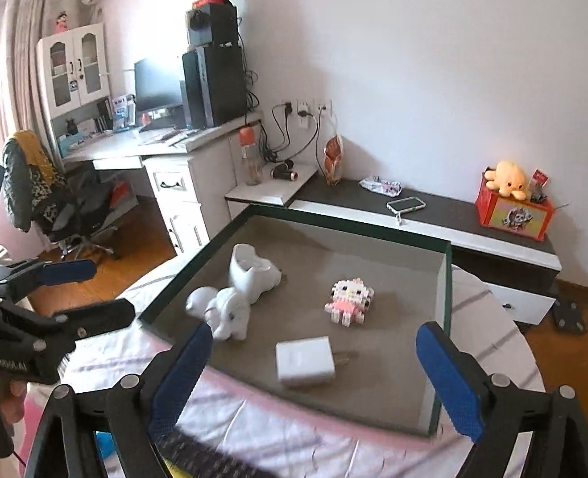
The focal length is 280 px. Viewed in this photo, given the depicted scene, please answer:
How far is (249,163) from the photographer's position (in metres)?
1.165

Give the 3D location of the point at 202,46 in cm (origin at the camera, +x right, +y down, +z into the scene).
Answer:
(-38.3, -77.8, 87.0)

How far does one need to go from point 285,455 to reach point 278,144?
53.16 inches

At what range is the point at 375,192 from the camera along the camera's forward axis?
1165 mm

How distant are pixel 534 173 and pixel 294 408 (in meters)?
1.327

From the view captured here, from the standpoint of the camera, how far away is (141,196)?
218.8cm

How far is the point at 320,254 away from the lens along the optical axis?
1.222 feet

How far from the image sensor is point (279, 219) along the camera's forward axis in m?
0.383

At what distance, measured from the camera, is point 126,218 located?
2.041 m

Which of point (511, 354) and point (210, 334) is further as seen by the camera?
point (511, 354)

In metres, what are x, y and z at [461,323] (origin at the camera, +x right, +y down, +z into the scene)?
(0.187, 0.094, 0.256)

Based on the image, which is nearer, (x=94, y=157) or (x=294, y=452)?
(x=294, y=452)

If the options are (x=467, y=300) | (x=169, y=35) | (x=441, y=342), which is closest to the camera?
(x=441, y=342)

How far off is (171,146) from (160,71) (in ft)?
2.310

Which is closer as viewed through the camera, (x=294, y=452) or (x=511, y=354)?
(x=294, y=452)

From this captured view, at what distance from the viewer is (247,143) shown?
109.6 centimetres

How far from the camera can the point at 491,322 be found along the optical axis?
0.819 feet

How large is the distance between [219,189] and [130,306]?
107.2 cm

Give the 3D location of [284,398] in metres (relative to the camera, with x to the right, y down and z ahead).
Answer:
(-0.008, 0.113, 0.172)

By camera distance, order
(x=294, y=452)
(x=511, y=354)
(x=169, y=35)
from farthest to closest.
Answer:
(x=169, y=35) > (x=511, y=354) > (x=294, y=452)

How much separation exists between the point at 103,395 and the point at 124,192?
8.191 ft

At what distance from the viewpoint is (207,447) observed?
172mm

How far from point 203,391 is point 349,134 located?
119.5cm
